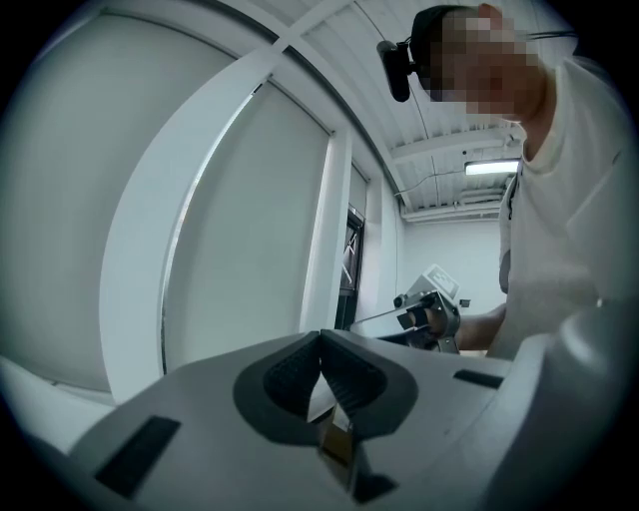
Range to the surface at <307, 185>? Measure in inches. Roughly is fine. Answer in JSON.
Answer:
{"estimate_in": 41}
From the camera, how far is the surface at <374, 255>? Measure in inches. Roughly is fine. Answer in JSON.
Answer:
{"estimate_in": 65}
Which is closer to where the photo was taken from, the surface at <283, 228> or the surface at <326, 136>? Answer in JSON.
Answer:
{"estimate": "surface at <283, 228>"}
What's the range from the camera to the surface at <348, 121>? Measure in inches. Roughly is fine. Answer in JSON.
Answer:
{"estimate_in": 48}
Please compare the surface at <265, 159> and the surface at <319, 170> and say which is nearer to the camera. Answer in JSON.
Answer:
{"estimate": "surface at <265, 159>"}
